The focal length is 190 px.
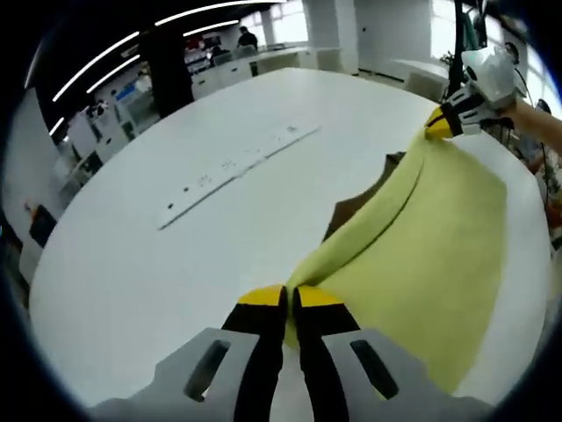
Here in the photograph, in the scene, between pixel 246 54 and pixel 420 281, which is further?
pixel 246 54

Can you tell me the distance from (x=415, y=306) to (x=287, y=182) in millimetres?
185

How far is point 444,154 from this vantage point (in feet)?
0.64

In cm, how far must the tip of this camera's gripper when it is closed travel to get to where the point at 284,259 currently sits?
3.5

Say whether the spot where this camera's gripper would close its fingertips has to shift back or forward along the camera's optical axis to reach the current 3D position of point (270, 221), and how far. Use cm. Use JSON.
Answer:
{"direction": "forward", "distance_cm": 6.3}

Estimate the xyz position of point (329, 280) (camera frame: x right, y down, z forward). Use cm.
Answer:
(3.0, 5.4, 12.6)

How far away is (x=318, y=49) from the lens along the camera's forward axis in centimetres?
217.2

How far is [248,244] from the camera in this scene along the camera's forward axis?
0.17 m

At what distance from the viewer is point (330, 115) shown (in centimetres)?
32.6

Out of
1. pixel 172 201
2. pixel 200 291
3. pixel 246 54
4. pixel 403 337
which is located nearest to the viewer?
pixel 403 337

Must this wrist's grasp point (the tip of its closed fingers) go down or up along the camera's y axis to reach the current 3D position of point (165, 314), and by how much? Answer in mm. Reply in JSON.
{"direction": "down", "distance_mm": 55}

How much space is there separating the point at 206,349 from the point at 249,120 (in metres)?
0.38

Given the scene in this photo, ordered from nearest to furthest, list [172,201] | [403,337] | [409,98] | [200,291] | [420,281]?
[403,337], [420,281], [200,291], [172,201], [409,98]

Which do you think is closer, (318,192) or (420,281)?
(420,281)

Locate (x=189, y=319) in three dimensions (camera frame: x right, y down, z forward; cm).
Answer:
(-9.0, 10.2, 12.8)

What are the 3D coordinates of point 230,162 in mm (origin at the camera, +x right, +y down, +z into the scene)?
(-86, -66, 263)

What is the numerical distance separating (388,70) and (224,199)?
16.552 ft

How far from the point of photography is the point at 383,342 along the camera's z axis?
0.05 m

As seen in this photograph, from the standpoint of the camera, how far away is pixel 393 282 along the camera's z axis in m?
0.12

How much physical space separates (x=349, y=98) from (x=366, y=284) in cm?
42.2

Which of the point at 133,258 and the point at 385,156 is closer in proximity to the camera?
the point at 133,258

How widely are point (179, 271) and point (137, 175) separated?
292 millimetres

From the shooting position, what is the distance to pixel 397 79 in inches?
124.37

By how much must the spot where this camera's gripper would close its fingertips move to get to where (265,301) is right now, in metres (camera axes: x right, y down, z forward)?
(-0.010, 0.001, -0.033)

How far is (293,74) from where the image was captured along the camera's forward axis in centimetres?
62.9

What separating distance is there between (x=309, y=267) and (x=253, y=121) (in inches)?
12.56

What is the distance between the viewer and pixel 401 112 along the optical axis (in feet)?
1.07
